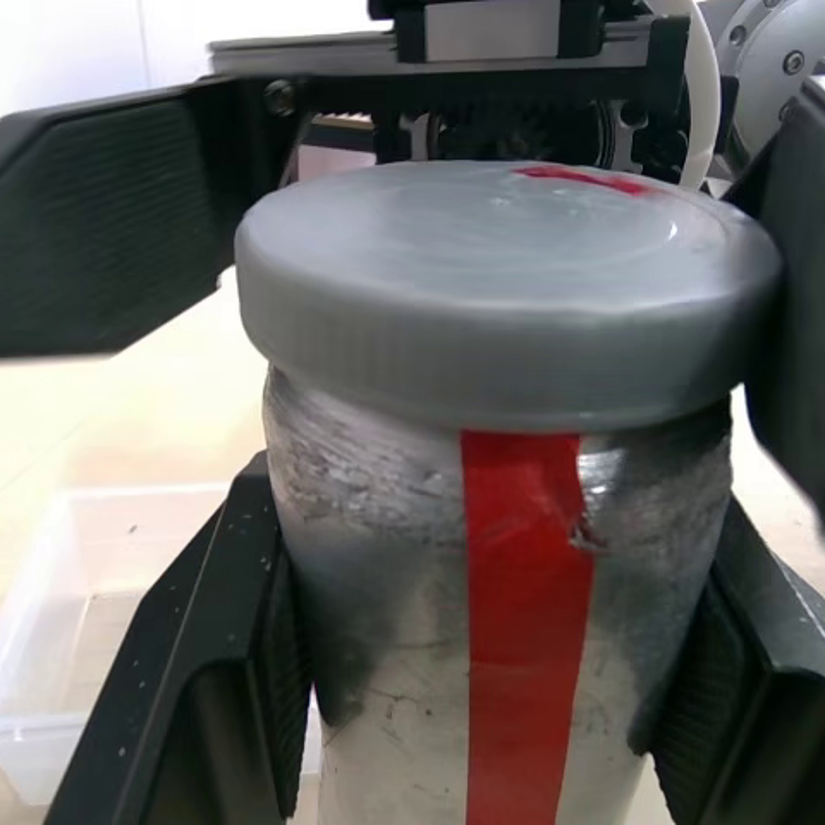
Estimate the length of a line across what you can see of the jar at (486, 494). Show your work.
Actual size ≈ 4.2 cm
Opposite edges: (275, 494), (727, 494)
Apparent size = 727 - 275 = 452 px
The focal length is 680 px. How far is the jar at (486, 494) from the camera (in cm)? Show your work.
Distance = focal length × actual size / apparent size = 680 × 4.2 / 452 = 6.3 cm
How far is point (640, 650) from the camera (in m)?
0.06
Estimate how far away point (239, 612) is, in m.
0.06
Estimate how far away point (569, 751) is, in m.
0.07
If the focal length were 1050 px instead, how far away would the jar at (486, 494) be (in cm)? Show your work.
Distance = focal length × actual size / apparent size = 1050 × 4.2 / 452 = 9.8 cm
